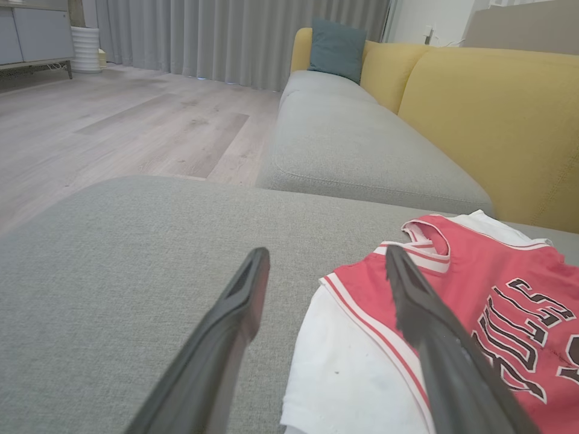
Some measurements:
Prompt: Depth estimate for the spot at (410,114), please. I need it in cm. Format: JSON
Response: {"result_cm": 135}

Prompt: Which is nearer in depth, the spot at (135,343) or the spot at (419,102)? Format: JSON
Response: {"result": "spot at (135,343)"}

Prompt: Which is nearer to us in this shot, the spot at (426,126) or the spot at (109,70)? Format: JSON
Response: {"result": "spot at (426,126)"}

